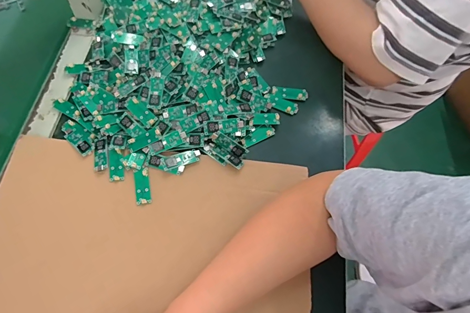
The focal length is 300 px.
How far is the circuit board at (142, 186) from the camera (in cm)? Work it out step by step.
Opposite edges: (140, 168), (144, 204)
Real size ~ 4.5 cm
Size in pixels = sqrt((144 - 140)**2 + (204 - 168)**2) = 36 px
Distance from the camera = focal length * real size / size in pixels = 300 * 4.5 / 36 = 37.5 cm
